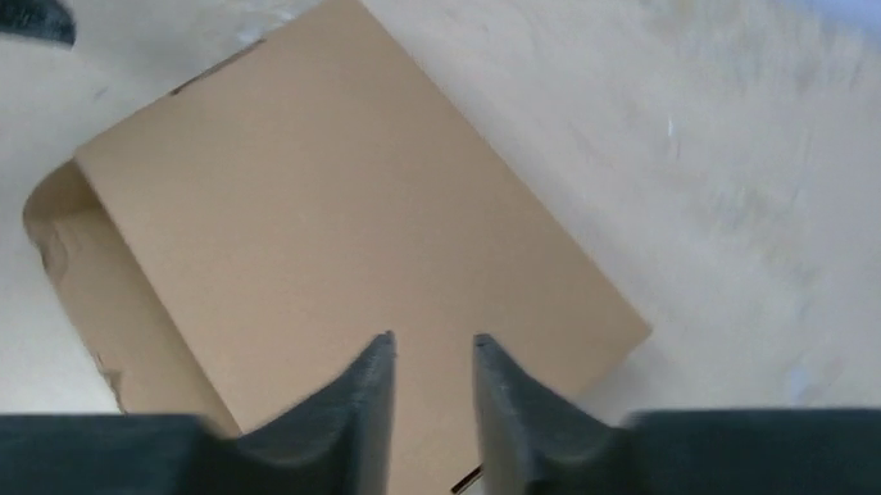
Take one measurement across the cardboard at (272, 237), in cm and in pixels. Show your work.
Real span ≈ 25.3 cm
Endpoints: (155, 102), (473, 468)
Span in pixels = √((473 − 155)² + (468 − 102)²) = 485 px
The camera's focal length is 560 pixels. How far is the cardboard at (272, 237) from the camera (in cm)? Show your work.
Depth = focal length × real span ÷ span in pixels = 560 × 25.3 ÷ 485 = 29.2 cm
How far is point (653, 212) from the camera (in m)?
0.353
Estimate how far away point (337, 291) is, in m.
0.270
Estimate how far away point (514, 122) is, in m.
0.374
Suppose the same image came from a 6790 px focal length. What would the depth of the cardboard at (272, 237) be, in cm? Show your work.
Depth = focal length × real span ÷ span in pixels = 6790 × 25.3 ÷ 485 = 354.2 cm
